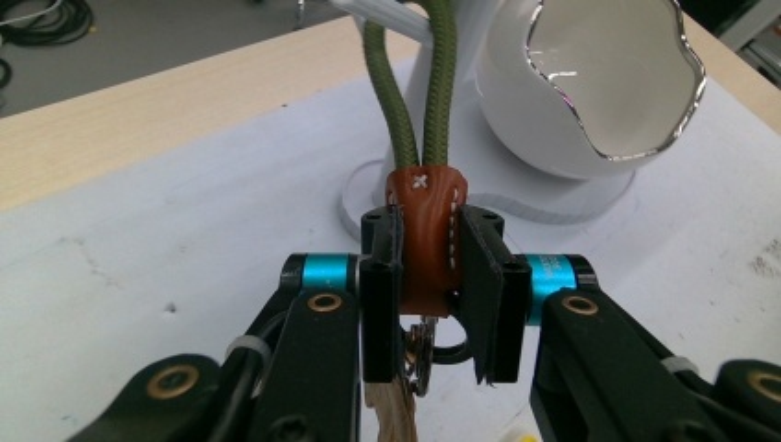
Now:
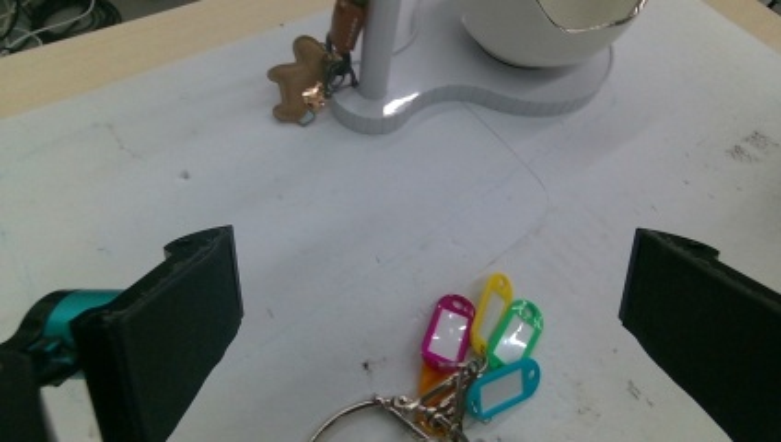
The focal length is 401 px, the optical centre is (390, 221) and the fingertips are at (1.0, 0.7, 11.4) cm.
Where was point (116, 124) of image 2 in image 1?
[89, 238]
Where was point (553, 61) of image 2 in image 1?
[582, 176]
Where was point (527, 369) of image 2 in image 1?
out of view
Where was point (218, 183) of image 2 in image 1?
[210, 319]
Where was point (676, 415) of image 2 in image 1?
out of view
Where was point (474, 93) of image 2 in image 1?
[498, 200]
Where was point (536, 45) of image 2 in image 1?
[572, 164]
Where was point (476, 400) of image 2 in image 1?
out of view
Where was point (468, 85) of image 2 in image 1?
[493, 193]
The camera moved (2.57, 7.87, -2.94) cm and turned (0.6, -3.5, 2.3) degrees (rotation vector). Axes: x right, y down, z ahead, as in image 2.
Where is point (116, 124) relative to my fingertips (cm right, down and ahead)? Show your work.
Match in image 1: (89, 238)
Lens distortion: small
Corrected for the turn = (89, 238) rotated by (-0.6, 3.5, -2.3) degrees = (126, 252)
Disparity in y = 252 - 124 = 128 px
Pixels from centre = 252 - 221 = 31 px
Depth = (focal length × move down - pixels from centre × move ahead) / disparity = (401 × 7.87 - 31 × (-2.94)) / 128 = (3155.87 - (-91.14)) / 128 = 3247.01 / 128 = 25.4 cm
Right of the camera ≈ -17.5 cm
Down from the camera ≈ -6.2 cm
Offset = (right, down, depth) - fingertips = (-17.5, -6.2, 25.4) - (1.0, 0.7, 11.4) = (-18.5, -6.9, 14.0) cm
Between the fingers? no
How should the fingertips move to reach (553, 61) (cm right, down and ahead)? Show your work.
Match in image 1: (582, 176)
Lens distortion: small
Corrected for the turn = (582, 176) rotated by (-0.6, 3.5, -2.3) degrees = (611, 170)
Disparity in y = 170 - 61 = 109 px
Pixels from centre = 170 - 221 = -51 px
Depth = (focal length × move down - pixels from centre × move ahead) / disparity = (401 × 7.87 - (-51) × (-2.94)) / 109 = (3155.87 - 149.94) / 109 = 3005.93 / 109 = 27.6 cm
Right of the camera = (x - centre x) × depth / focal length = (553 - 390) × 27.6 / 401 = 11.2 cm
Down from the camera = (y - centre y) × depth / focal length = (61 - 221) × 27.6 / 401 = -11.0 cm
Offset = (right, down, depth) - fingertips = (11.2, -11.0, 27.6) - (1.0, 0.7, 11.4) = (10.2, -11.7, 16.2) cm
Between the fingers? no
